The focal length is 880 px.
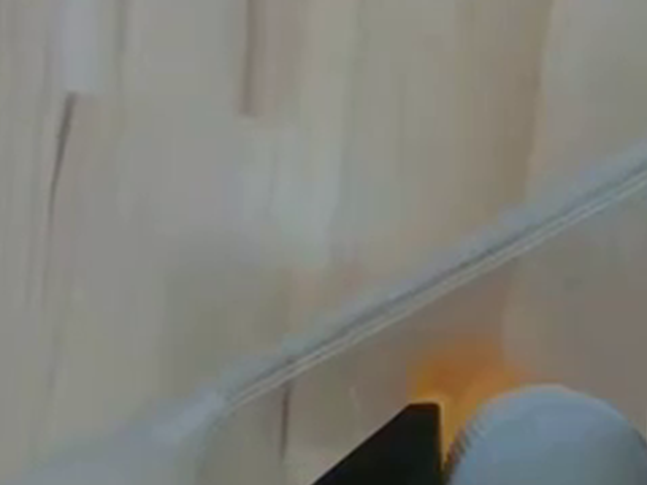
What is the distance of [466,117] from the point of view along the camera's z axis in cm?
15.8

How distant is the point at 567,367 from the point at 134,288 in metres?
0.081

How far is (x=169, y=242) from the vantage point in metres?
0.167

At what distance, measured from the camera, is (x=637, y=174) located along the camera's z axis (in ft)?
0.504

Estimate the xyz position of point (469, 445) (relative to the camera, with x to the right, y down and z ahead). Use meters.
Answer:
(0.015, 0.021, 0.088)

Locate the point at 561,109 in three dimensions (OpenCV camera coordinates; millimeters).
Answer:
(43, -24, 155)

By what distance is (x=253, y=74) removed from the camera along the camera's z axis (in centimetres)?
16.3

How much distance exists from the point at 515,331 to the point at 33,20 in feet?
0.339

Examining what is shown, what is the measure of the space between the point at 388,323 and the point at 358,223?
19 mm

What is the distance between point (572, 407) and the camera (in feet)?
0.288

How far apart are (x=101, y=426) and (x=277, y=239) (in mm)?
48

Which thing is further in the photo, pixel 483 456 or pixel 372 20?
pixel 372 20

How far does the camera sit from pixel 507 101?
156mm

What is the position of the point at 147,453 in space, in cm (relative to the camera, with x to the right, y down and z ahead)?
(-3.2, 4.0, 16.9)

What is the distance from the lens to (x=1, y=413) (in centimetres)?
17.3

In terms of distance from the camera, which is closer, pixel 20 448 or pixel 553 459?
pixel 553 459

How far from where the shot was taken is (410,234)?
6.30 inches

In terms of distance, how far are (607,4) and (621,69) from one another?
0.012 meters

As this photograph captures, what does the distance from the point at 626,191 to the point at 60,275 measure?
105 mm

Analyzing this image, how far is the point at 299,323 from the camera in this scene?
164 mm
